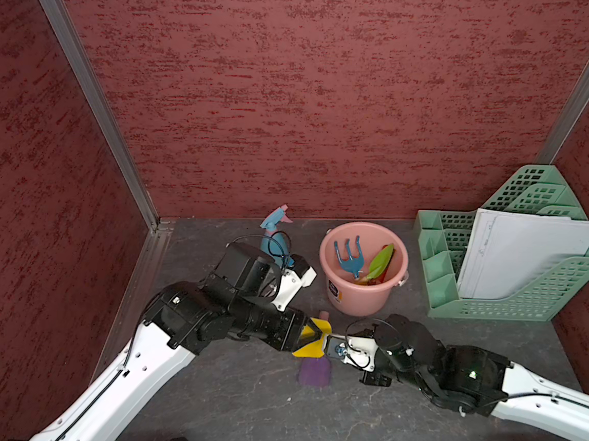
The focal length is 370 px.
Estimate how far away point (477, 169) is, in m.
1.115
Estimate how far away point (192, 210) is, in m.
1.239
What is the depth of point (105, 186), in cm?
100.0
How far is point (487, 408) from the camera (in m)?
0.478
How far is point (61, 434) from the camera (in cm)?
39.0
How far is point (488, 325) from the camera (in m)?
0.994
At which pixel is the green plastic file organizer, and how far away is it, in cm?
(444, 236), 108.6 cm
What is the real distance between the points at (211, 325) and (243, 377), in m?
0.499
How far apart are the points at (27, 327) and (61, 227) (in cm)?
22.5
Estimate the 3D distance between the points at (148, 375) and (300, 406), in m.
0.516
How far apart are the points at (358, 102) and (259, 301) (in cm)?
63.3
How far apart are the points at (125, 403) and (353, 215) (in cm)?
96.8
